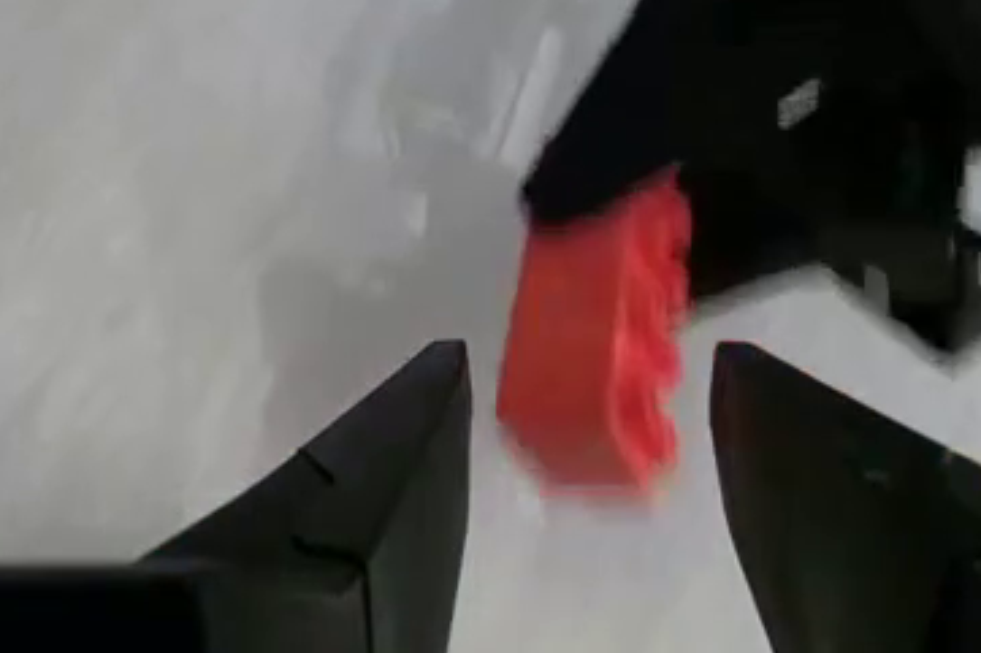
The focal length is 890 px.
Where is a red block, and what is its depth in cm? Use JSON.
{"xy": [600, 299], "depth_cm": 15.2}
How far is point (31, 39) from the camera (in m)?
0.247
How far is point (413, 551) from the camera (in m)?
0.077
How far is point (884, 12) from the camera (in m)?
0.146
